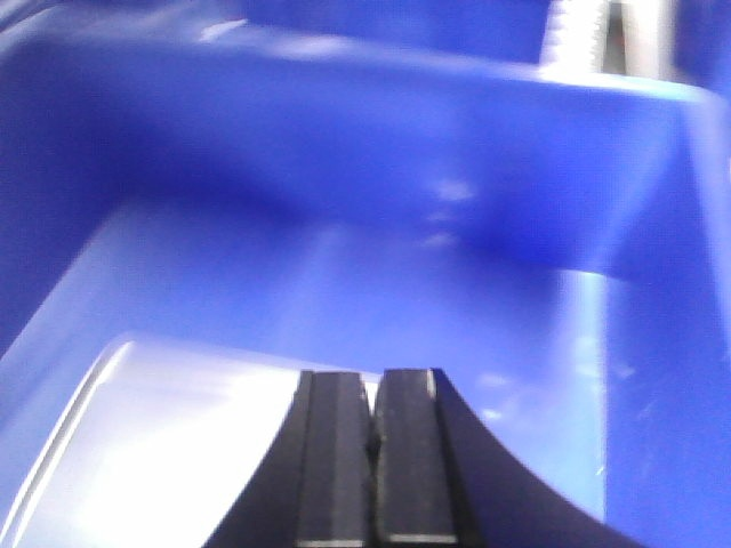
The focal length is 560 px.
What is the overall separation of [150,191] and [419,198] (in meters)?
0.245

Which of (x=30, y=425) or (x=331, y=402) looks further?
(x=30, y=425)

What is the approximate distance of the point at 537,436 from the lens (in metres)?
0.363

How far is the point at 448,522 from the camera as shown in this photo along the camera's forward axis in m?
0.074

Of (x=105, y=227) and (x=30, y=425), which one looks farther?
(x=105, y=227)

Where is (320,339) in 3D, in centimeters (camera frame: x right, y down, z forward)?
(-3.2, 6.2, 41.4)

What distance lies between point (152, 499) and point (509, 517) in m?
0.330

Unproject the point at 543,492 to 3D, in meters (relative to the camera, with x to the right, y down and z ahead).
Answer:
(0.024, 0.032, 0.075)

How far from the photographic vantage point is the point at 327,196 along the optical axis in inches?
17.95

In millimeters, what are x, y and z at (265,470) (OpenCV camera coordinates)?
(-14, 32, 83)

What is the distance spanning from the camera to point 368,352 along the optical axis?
15.97 inches

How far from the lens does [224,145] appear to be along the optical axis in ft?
1.451

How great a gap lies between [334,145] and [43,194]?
0.734 ft

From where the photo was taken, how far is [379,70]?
0.357 metres

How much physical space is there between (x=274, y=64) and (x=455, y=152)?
0.135 meters

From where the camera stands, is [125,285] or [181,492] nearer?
[181,492]

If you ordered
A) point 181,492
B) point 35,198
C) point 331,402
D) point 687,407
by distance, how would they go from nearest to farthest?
point 331,402
point 687,407
point 181,492
point 35,198

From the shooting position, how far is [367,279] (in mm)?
443

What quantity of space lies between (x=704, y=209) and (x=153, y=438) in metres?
0.346

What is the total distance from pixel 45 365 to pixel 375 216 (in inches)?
10.46

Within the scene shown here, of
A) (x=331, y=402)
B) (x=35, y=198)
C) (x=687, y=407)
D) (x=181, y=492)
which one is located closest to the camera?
(x=331, y=402)

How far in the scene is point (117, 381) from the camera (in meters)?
0.392

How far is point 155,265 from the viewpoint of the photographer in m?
0.463
